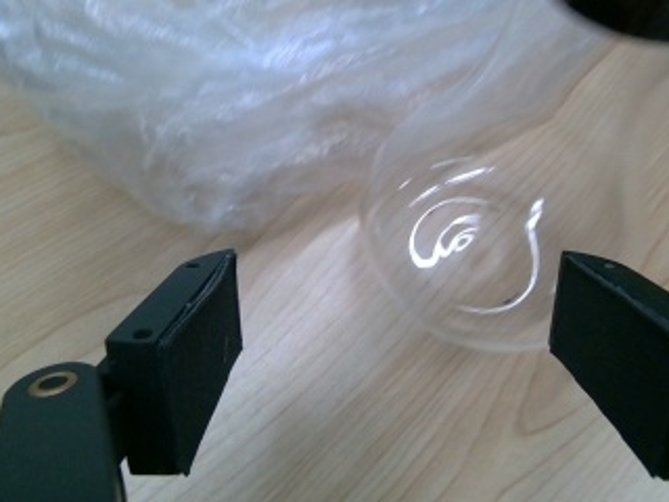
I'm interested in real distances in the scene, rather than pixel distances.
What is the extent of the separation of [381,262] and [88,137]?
11.3 centimetres

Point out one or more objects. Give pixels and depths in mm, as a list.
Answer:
- bag (172, 95): 140 mm

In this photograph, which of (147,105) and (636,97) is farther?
(636,97)

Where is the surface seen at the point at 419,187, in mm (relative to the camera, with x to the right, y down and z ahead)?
(36, -27, 192)

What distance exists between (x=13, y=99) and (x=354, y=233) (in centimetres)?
17.0

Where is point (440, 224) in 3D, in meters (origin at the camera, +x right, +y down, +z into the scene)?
(0.043, -0.011, 0.183)

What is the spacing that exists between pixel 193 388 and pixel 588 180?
0.622 feet

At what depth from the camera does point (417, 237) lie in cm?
18.1

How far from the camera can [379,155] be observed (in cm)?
18.2

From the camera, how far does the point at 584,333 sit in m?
0.083

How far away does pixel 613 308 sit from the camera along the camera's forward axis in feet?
0.247

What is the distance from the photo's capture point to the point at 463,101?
19.2 cm

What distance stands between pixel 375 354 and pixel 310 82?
97 mm

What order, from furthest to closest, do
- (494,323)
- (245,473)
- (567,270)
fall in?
1. (494,323)
2. (245,473)
3. (567,270)

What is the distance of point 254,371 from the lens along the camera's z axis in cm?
15.6

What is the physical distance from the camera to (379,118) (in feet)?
0.561

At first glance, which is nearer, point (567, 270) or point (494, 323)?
point (567, 270)

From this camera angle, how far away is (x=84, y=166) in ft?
0.639
